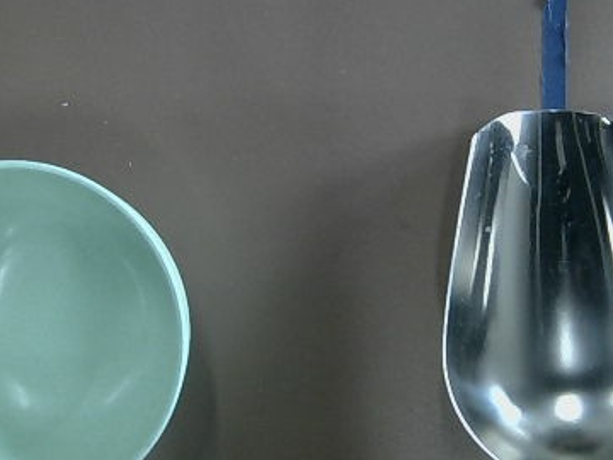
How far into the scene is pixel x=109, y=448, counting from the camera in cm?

33.2 cm.

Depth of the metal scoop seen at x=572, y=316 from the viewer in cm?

31.0 cm.

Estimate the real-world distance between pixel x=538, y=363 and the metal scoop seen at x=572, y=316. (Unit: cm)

2.3 cm.

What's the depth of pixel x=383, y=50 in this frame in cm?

33.8 cm.

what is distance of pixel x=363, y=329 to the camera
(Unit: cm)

34.6 cm.

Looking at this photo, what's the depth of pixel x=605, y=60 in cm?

32.7 cm.

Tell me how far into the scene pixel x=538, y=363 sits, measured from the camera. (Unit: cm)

31.1 cm.

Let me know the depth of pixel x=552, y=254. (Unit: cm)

31.4 cm.

